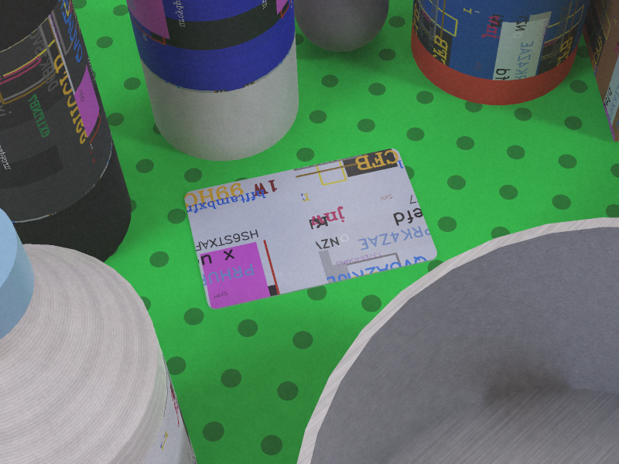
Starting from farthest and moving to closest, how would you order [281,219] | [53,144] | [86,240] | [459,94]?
[459,94], [281,219], [86,240], [53,144]

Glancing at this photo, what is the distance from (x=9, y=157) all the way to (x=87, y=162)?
3.1 centimetres

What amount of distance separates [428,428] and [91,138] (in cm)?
14.6

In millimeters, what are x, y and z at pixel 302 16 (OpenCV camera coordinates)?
(-3, -87, 414)

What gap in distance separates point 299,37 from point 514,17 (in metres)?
0.103

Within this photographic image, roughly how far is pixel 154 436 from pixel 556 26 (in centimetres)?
23.3

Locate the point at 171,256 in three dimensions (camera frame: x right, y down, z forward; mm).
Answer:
(-51, 9, 379)

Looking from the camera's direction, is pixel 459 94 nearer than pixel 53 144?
No

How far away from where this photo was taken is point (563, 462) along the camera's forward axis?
32.6cm

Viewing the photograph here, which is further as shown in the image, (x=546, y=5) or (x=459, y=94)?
(x=459, y=94)

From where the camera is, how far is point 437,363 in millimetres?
300

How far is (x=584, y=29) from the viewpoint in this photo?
433mm

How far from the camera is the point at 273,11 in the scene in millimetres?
354

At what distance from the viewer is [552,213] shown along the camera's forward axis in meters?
0.385

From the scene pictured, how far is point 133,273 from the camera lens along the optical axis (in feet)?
1.233

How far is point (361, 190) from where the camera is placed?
39.3 centimetres

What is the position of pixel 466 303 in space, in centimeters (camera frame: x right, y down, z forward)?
(4.3, 2.0, 28.0)

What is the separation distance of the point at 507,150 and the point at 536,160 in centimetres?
1.2

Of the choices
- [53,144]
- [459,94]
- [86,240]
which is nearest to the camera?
[53,144]

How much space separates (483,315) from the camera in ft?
0.954

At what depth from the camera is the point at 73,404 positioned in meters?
0.213

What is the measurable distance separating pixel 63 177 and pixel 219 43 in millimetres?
70

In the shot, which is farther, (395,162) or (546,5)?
(395,162)
